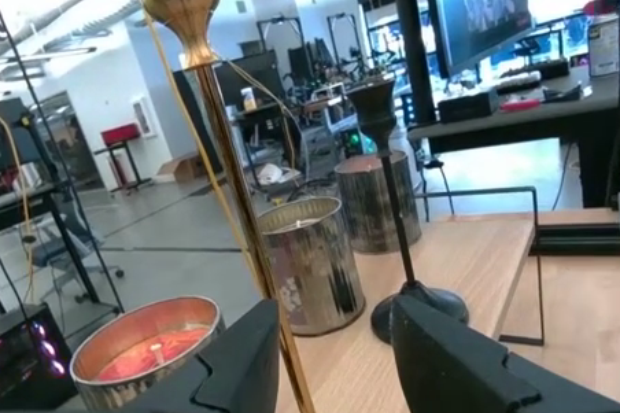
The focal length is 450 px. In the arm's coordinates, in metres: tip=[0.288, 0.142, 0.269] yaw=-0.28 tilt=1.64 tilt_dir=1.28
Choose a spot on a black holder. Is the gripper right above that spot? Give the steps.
Black holder: at (371, 98)
Where the gripper would land: below the image
Offset right in the image ≈ 0.050 m
Offset up in the image ≈ 0.182 m
Image right, in the arm's axes = (cos(yaw), sin(yaw)) = (cos(-0.28), sin(-0.28)) = (0.961, -0.276)
Image up, in the arm's axes = (-sin(yaw), cos(yaw)) = (0.276, 0.961)
Move = offset right * image right + offset up * image up = 0.050 * (0.961, -0.276) + 0.182 * (0.276, 0.961) = (0.098, 0.161) m
Goal = tip + move = (0.288, 0.142) + (0.098, 0.161) = (0.386, 0.303) m
Distance to move = sqrt(0.098^2 + 0.161^2) = 0.188 m
Lined up (within 0.02 m)? 0.188 >= 0.02, so no
